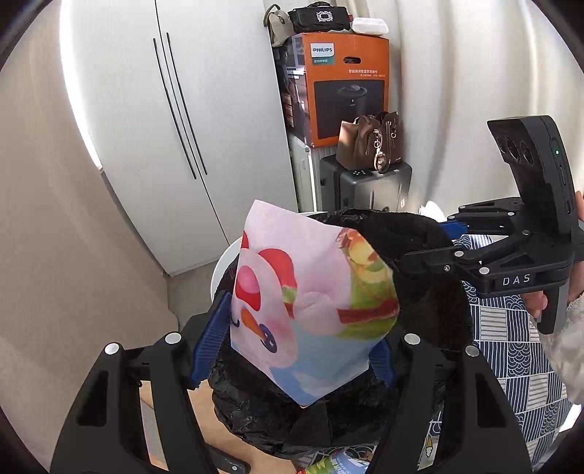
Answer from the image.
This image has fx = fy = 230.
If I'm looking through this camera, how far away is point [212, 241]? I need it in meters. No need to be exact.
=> Point [212, 241] sits about 1.37 m away.
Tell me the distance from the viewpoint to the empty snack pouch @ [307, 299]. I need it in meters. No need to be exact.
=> The depth is 0.07 m.
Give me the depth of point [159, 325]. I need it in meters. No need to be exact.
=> Maybe 1.02 m.
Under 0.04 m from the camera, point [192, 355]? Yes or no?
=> no
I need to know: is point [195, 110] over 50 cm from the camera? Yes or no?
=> yes
